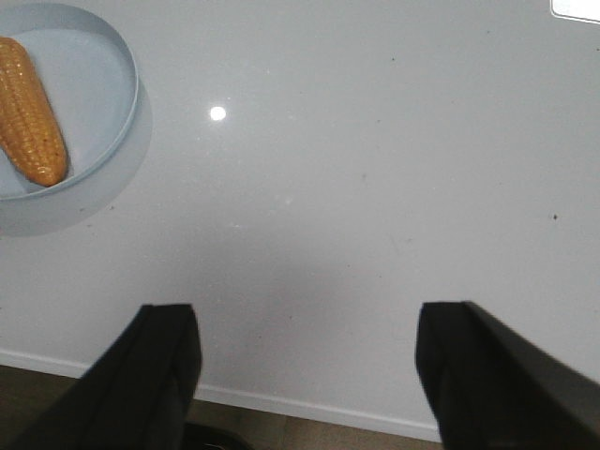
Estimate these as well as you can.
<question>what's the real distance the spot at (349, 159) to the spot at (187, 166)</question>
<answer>131 millimetres</answer>
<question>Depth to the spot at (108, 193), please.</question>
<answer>364 millimetres</answer>
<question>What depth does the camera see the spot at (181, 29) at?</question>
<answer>419 millimetres</answer>
